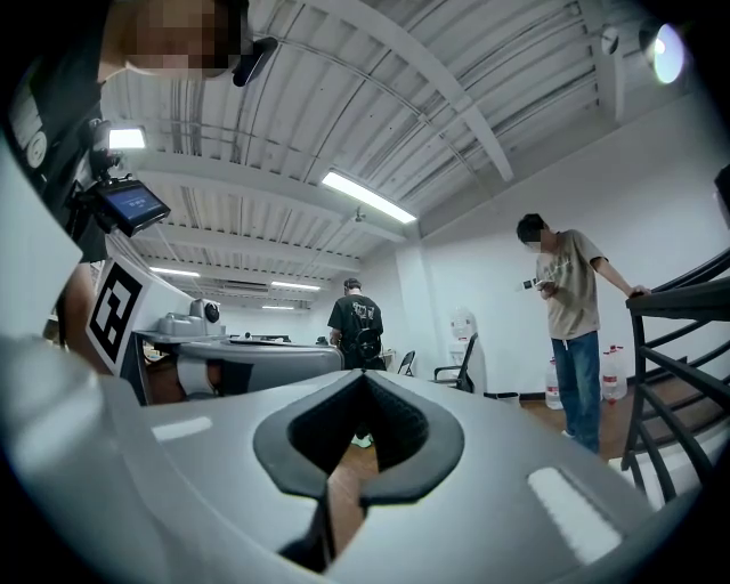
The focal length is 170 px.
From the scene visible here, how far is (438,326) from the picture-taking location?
2214mm

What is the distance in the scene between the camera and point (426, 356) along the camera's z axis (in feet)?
7.18

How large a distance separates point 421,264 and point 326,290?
2.84 m

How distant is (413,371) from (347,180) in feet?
8.34

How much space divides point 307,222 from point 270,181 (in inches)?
37.69

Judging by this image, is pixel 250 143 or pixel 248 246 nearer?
pixel 250 143

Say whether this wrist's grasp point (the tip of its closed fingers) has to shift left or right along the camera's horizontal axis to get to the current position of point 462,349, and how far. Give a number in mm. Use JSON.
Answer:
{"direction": "right", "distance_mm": 1140}

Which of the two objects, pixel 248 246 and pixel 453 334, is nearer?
pixel 453 334

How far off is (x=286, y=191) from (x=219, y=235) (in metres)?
1.82

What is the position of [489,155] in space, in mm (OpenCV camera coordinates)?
(1279, -1316, 1267)

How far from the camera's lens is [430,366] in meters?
2.10

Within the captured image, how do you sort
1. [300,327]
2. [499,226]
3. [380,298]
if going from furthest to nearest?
1. [300,327]
2. [380,298]
3. [499,226]

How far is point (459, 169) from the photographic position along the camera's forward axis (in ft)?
5.60

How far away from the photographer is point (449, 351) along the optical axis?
6.252 feet

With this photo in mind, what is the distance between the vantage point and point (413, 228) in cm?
256.2

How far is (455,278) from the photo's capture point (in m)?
2.12

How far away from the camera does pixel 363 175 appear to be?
72.13 inches

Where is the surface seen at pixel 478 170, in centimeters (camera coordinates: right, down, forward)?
(143.8, -144.0, 169.3)

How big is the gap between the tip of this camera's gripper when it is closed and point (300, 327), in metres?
4.44

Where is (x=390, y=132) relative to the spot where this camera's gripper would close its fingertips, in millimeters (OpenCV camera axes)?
(263, -1548, 1248)

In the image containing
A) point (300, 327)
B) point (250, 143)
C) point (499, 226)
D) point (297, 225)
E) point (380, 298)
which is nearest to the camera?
point (250, 143)

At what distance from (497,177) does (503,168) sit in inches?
11.39

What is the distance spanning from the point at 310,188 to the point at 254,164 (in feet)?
2.35

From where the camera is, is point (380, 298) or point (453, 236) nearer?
point (453, 236)

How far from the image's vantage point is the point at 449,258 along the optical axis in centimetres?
219.6

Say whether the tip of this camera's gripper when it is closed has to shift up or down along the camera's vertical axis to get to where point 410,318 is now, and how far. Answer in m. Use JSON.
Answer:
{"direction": "down", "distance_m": 0.462}

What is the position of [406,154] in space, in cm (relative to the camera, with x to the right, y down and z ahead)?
(45.3, -140.4, 156.6)
